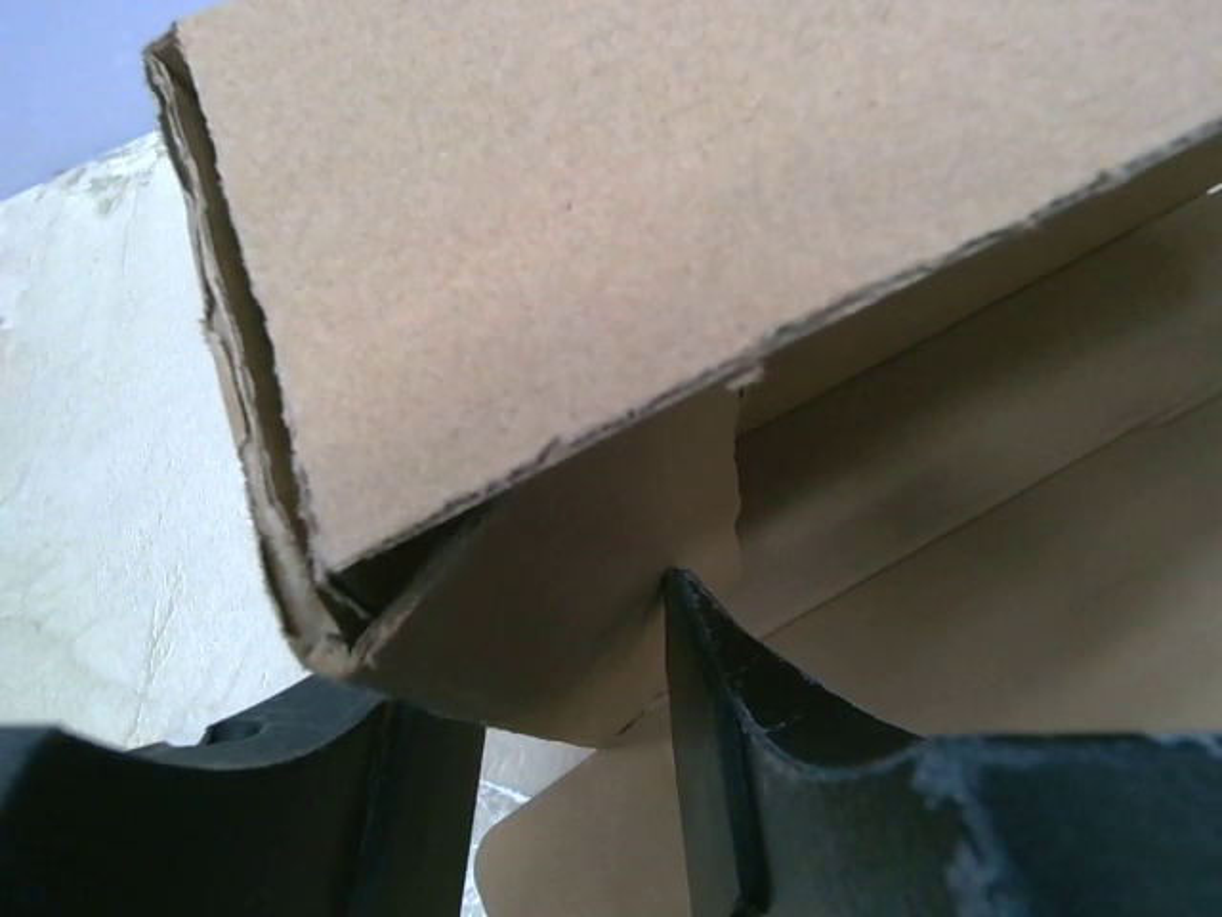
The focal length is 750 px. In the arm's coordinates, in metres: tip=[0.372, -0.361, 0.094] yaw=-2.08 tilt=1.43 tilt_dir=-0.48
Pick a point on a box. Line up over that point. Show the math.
Box: pixel (575, 281)
Spot straight below the gripper: (582, 587)
Offset right in the image ≈ 0.020 m
Offset up in the image ≈ -0.016 m, after correcting for the viewing angle (in raw pixels, the point is above the landing spot)
Image right, in the arm's axes = (cos(yaw), sin(yaw)) = (cos(-2.08), sin(-2.08)) = (-0.487, -0.873)
Image up, in the arm's axes = (-sin(yaw), cos(yaw)) = (0.873, -0.487)
Move = offset right × image right + offset up × image up = 0.020 × (-0.487, -0.873) + (-0.016) × (0.873, -0.487) = (-0.024, -0.010) m
New position = tip + move = (0.372, -0.361) + (-0.024, -0.010) = (0.348, -0.371) m
Distance to move = √((-0.024)² + (-0.010)²) = 0.026 m
Already lined up (within 0.02 m)? 0.026 ≥ 0.02, so no
